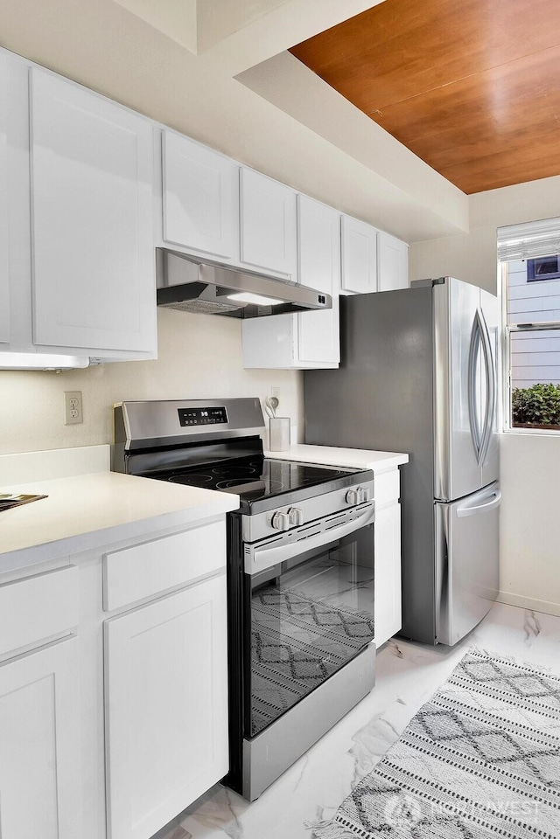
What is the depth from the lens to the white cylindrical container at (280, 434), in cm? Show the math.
Edge pixels: (279, 417), (279, 451)
True size across the view ≈ 17.0 cm
Size in the image = 451 - 417 = 34 px
Focal length ≈ 540 px
Depth = focal length * true size / size in the image = 540 * 17.0 / 34 = 270.0 cm
